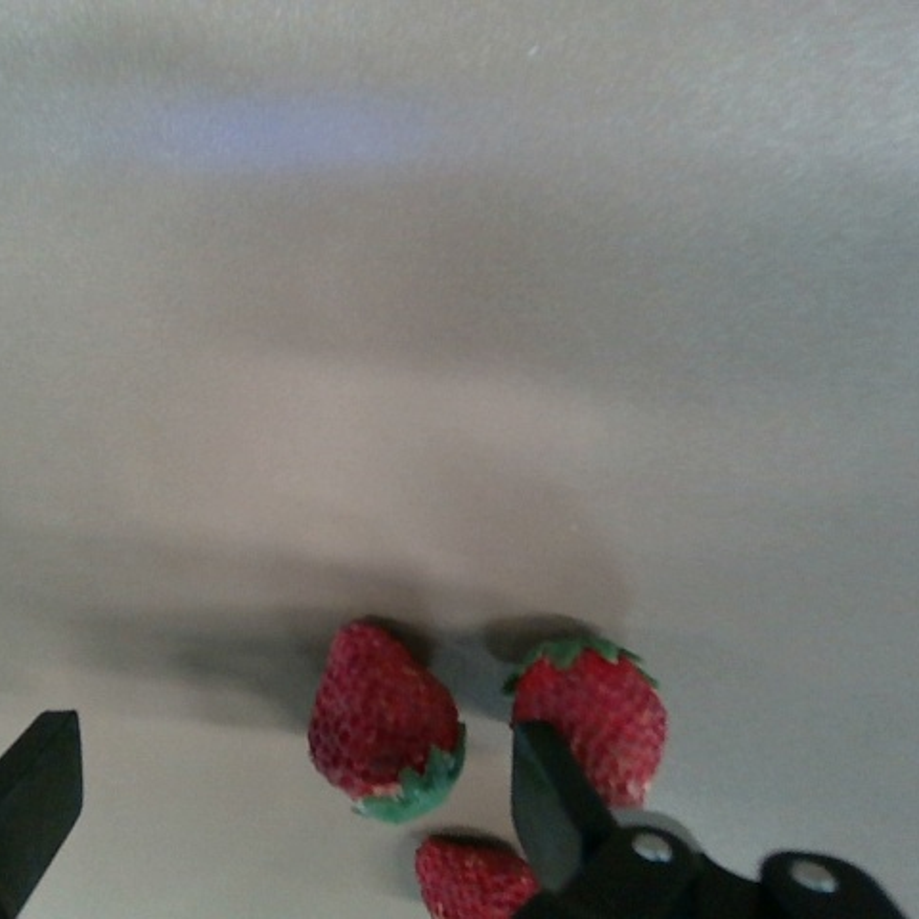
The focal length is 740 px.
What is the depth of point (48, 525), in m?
0.16
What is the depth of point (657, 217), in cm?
12.3
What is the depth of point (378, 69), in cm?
11.6
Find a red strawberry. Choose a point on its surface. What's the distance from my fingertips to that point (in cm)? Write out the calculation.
Where the fingertips would meet: at (306, 732), depth ~ 16.4 cm
Red strawberry: at (385, 736), depth ~ 14.0 cm
Ahead = object depth - fingertip depth = 14.0 - 16.4 = -2.4 cm
Right of the fingertips ~ 1.7 cm
Down from the fingertips ~ -0.8 cm
Distance = sqrt(ahead**2 + right**2 + down**2) = sqrt((-2.4)**2 + 1.7**2 + (-0.8)**2) = 3.0 cm
